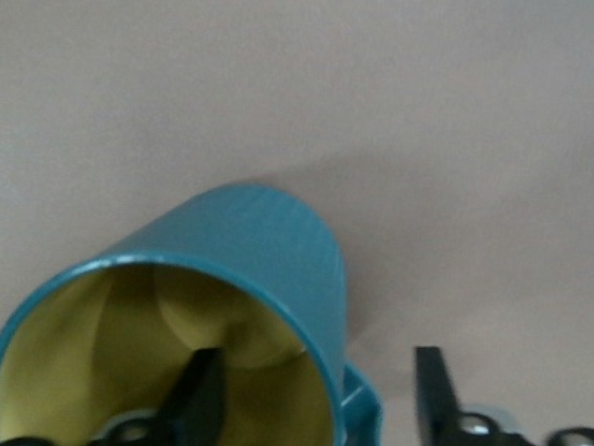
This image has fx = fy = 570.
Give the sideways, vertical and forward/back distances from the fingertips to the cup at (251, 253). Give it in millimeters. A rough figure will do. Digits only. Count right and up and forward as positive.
(-14, +43, -27)

